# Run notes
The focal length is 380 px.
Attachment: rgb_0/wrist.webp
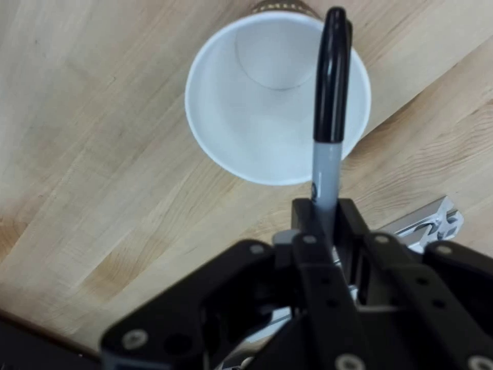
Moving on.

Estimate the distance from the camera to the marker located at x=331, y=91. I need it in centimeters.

14.4 cm.

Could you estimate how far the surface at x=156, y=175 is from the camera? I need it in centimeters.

35.1 cm.

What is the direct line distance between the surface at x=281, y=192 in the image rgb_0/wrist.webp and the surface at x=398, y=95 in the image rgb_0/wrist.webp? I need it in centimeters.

13.0 cm.

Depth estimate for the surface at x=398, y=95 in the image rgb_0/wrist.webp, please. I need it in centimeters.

28.2 cm.

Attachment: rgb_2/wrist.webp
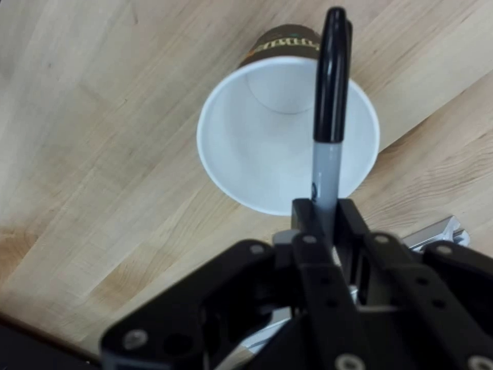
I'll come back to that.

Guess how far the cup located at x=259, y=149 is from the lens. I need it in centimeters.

25.0 cm.

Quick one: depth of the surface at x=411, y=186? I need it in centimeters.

32.2 cm.

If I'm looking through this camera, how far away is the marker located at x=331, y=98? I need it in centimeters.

14.6 cm.

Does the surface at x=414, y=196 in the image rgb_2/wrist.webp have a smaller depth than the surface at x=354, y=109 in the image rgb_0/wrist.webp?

No.

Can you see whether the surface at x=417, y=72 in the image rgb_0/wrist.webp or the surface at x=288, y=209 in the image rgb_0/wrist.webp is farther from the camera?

The surface at x=288, y=209 in the image rgb_0/wrist.webp.

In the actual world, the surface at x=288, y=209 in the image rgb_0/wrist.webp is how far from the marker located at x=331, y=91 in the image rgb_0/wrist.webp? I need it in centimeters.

22.5 cm.

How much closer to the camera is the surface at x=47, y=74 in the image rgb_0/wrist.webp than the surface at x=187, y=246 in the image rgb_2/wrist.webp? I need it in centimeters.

9.9 cm.

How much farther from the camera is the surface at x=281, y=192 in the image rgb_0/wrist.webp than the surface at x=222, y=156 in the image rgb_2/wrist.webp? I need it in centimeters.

14.0 cm.

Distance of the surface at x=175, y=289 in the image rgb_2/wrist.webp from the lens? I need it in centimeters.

10.1 cm.

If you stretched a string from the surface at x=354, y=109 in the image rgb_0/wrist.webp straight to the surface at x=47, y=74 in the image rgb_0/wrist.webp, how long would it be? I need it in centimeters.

24.1 cm.

